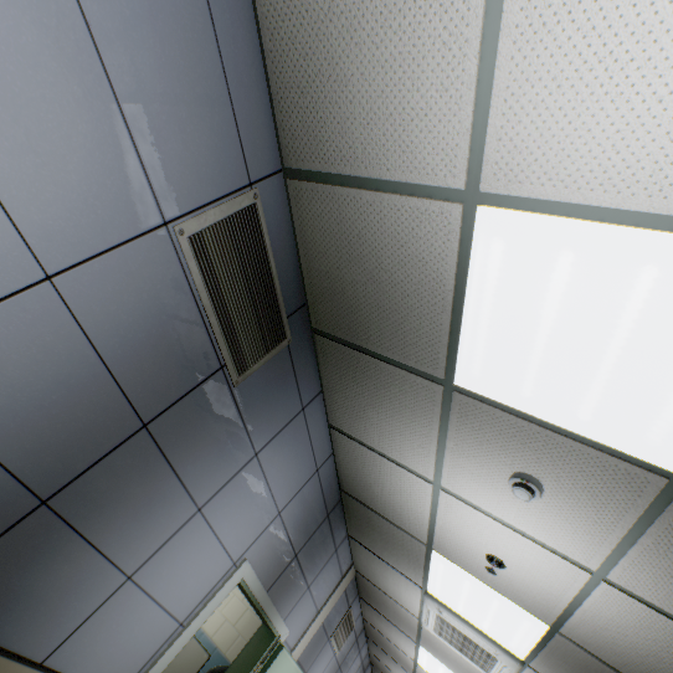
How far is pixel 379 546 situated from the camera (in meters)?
4.11

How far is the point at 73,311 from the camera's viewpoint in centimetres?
147

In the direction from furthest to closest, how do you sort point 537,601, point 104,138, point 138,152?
1. point 537,601
2. point 138,152
3. point 104,138

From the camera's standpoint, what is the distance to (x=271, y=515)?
307cm

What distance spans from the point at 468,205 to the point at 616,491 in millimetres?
1479

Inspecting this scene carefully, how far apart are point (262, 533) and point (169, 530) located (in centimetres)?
101

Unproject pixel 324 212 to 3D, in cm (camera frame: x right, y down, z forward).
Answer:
(-6, -62, 203)

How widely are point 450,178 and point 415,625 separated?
538 cm

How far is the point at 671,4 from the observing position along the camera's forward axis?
1004 mm

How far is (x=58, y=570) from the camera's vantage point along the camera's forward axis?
174 centimetres

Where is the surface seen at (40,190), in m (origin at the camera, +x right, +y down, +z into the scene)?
(-0.96, -0.47, 1.29)

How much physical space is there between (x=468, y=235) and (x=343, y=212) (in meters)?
0.62

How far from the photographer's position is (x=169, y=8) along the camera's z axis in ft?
4.73

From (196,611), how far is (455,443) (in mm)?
2163

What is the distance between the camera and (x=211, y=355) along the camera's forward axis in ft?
6.81

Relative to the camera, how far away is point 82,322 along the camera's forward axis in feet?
4.95

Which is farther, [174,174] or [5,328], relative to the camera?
[174,174]

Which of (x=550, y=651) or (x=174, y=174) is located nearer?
(x=174, y=174)

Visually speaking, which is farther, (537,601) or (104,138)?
(537,601)

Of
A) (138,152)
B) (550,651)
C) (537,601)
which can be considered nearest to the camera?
(138,152)

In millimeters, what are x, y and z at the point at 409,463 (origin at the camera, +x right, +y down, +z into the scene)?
(519, 923, 2835)

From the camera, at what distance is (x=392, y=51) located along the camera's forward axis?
4.71 feet

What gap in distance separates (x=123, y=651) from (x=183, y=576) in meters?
0.48
